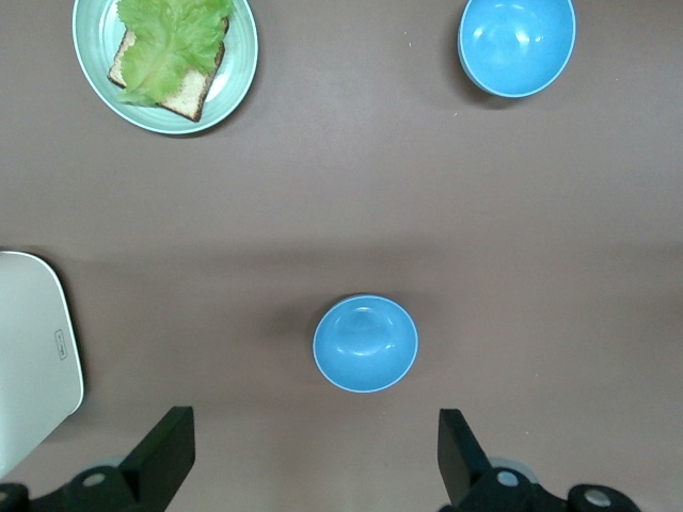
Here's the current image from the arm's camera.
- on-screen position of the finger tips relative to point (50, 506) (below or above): above
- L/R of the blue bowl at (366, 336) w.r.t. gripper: right
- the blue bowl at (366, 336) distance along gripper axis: 15.8 in
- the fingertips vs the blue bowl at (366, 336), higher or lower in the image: lower
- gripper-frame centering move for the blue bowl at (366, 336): right 1.6 in, down 3.1 in
